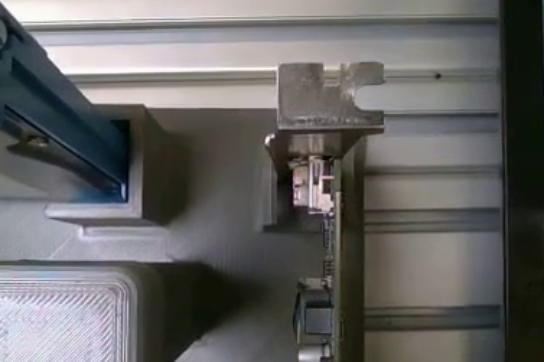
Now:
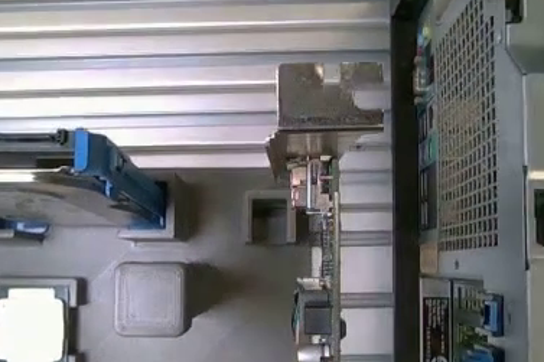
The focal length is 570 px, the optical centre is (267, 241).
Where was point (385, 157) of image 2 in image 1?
[488, 92]
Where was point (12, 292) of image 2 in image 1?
out of view
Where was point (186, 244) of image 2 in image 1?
[166, 230]
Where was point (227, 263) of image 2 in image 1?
[232, 259]
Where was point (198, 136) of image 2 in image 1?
[185, 58]
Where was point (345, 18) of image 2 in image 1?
out of view
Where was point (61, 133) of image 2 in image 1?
out of view
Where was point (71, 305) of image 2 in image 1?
out of view
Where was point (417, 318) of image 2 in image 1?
out of view
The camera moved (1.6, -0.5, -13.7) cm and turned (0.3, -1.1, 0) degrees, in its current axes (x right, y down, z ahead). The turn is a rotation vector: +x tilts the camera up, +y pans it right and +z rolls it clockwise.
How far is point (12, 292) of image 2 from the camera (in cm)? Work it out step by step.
Match in image 1: out of view, so can't triangulate
Estimated depth ≈ 35.1 cm
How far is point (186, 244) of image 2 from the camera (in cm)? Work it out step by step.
Match in image 1: (166, 230)
Lens distortion: small
With the camera's turn undone = (166, 230) rotated by (-0.3, 1.1, 0) degrees = (177, 233)
Parallax in y = 233 - 244 = -11 px
Pixels from centre = 233 - 241 = -8 px
Depth = (focal length · move down - pixels from centre · move ahead) / parallax = (570 · (-0.5) - (-8) · (-13.7)) / (-11) = (-285 - 109.6) / (-11) = -394.6 / (-11) = 35.9 cm
